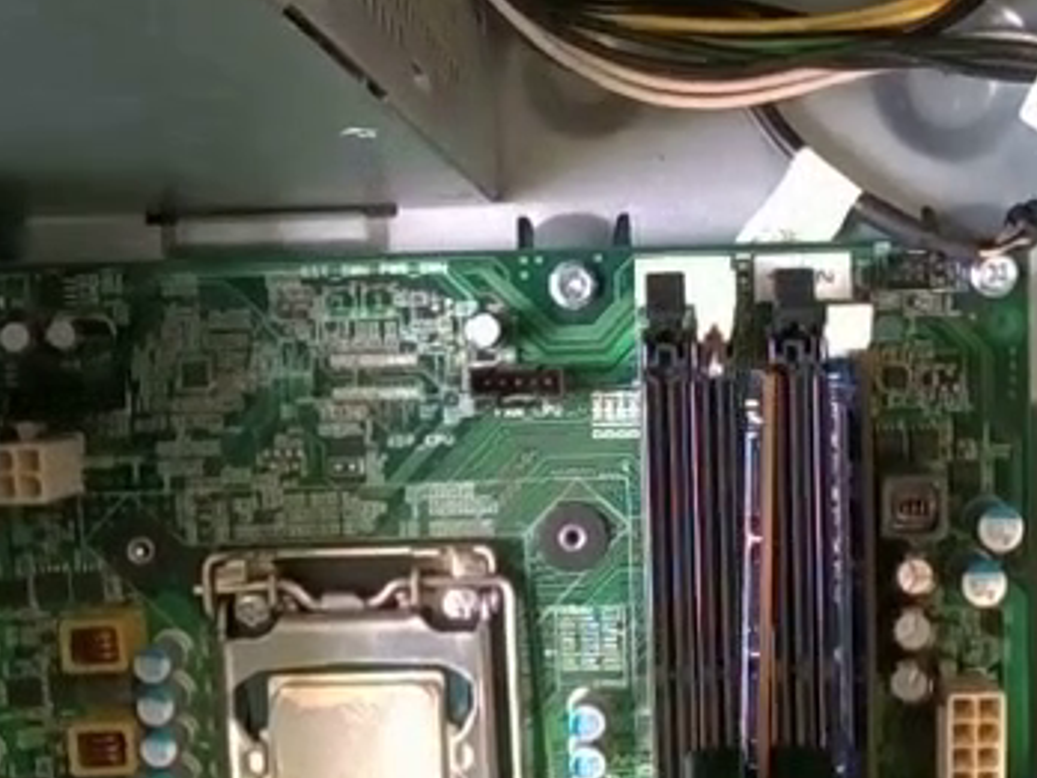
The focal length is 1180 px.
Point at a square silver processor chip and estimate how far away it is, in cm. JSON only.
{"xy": [356, 737], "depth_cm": 20.2}
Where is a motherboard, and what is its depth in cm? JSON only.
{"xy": [177, 612], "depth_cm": 20.4}
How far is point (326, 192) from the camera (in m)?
0.184
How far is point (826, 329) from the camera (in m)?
0.186
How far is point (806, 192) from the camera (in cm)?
20.2
